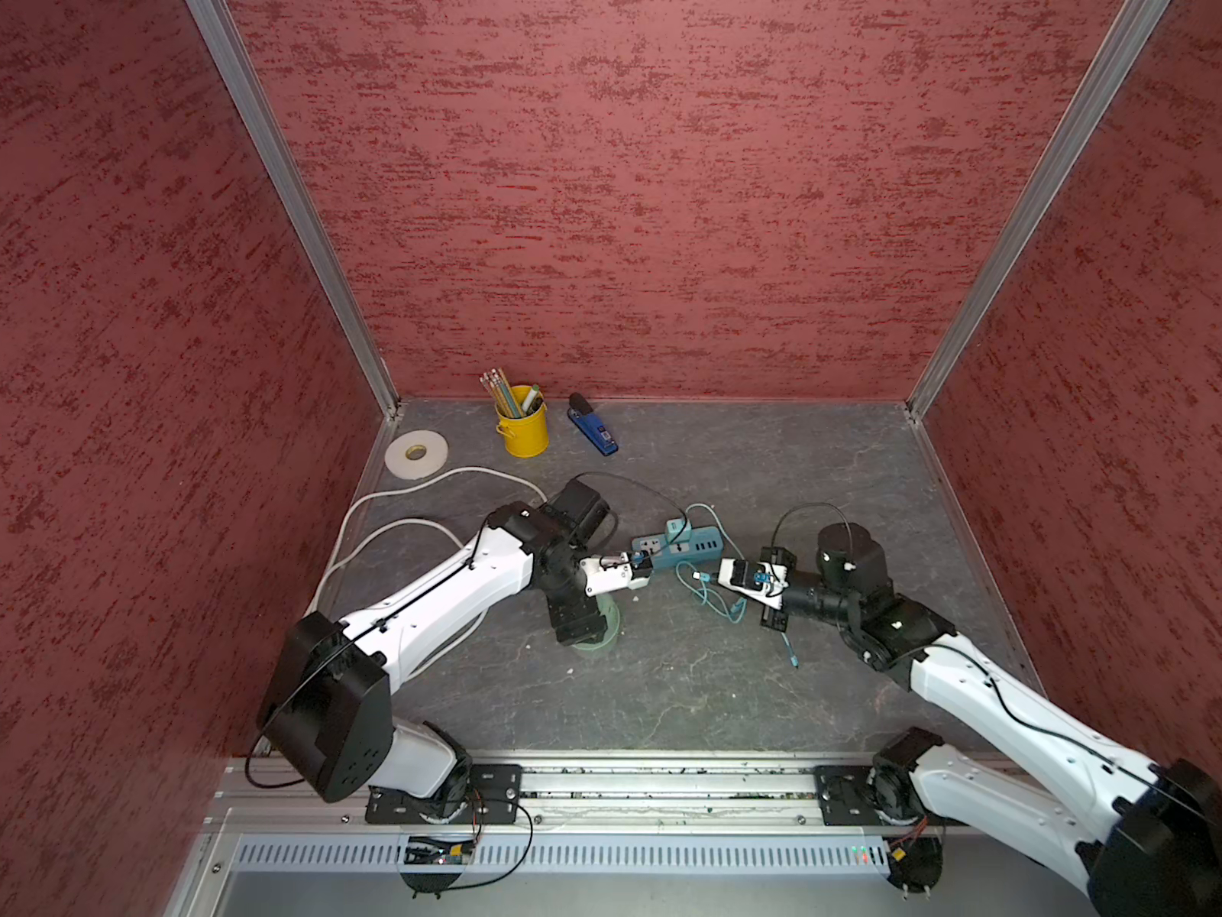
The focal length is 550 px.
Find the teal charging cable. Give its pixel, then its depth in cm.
(732, 610), 87.7 cm
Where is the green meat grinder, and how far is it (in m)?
(609, 608), 0.793 m
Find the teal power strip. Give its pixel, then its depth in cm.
(701, 544), 97.1 cm
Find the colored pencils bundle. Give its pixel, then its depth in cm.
(494, 380), 102.3 cm
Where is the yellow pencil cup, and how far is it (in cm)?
(525, 435), 107.7 cm
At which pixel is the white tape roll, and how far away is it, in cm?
(411, 454), 113.2 cm
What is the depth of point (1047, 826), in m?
0.50
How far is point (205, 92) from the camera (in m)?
0.73
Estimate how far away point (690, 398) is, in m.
1.26
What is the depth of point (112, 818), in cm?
60.4
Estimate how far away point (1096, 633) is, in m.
0.80
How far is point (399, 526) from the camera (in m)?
0.96
